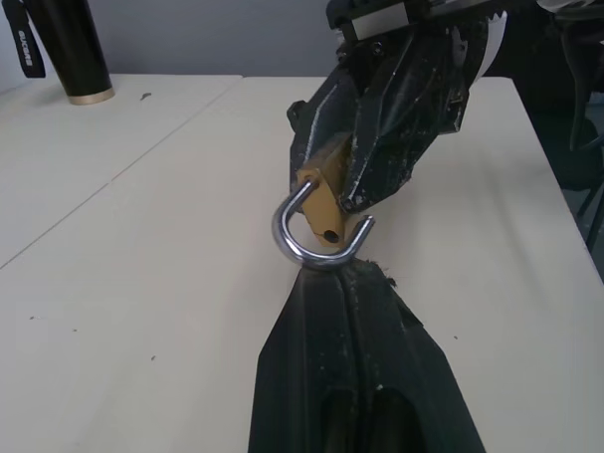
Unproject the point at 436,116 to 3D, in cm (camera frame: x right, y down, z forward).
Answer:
(4.3, -3.5, 12.4)

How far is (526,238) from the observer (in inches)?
9.65

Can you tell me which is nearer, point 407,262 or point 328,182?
point 328,182

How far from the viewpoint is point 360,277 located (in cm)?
7.8

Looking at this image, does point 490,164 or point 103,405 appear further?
point 490,164

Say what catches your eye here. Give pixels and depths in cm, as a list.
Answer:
- shackle (304,255): 8.7 cm

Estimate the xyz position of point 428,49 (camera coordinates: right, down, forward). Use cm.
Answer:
(3.8, -5.4, 11.8)

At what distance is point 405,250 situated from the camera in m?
0.240

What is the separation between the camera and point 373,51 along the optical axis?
120 mm

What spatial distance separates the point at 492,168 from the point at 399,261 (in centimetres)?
14.6

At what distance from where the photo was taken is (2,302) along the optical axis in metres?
0.234

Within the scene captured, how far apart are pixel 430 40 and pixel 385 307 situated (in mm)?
89

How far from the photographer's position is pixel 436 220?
0.264 metres

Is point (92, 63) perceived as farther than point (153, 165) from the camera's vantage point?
Yes

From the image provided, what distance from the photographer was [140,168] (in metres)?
0.364

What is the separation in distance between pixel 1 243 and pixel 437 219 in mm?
313

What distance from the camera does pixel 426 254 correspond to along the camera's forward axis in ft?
0.776
